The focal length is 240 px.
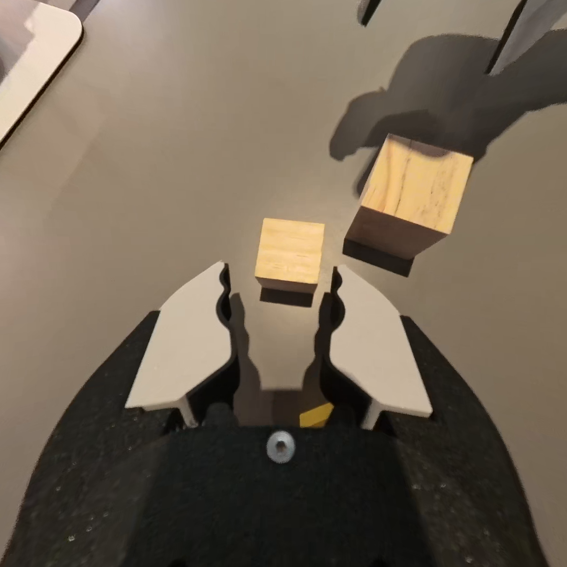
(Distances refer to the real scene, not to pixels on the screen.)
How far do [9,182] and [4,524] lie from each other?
26.4 centimetres

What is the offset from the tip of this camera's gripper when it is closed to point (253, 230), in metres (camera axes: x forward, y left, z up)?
(0.047, 0.023, 0.033)

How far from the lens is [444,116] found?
0.657 feet

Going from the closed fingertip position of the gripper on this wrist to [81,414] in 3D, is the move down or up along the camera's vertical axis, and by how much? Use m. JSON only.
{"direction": "down", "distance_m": 0.042}

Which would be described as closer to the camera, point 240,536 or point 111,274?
point 240,536

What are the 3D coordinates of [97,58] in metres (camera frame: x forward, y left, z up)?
(0.235, 0.185, 0.223)

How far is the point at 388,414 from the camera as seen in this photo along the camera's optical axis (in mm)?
60

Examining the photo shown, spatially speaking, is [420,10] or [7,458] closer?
[7,458]

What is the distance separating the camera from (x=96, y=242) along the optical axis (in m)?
0.196

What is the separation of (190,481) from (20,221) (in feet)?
0.911

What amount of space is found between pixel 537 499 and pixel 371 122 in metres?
0.287

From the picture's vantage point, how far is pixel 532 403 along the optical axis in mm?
155

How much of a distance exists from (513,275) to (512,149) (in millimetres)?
105

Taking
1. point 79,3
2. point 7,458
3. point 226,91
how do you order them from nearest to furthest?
point 7,458 < point 226,91 < point 79,3

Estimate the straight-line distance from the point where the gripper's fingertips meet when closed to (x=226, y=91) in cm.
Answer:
19.0

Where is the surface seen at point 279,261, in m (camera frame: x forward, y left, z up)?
(0.144, 0.002, 0.013)

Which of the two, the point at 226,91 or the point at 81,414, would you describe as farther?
the point at 226,91

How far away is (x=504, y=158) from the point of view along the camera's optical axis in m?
0.189

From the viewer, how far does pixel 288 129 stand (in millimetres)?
207

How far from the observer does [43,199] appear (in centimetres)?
20.7

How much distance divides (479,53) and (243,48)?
0.213 metres

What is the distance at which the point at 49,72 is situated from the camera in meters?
0.230

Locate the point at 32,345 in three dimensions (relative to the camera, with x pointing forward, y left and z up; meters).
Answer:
(0.182, 0.191, -0.047)

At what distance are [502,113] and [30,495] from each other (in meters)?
0.330

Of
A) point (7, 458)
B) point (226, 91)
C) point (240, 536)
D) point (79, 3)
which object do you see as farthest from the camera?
point (79, 3)

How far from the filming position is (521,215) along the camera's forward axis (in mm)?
179

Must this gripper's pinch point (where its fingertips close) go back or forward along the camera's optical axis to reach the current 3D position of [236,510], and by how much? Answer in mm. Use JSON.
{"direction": "back", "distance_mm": 102}
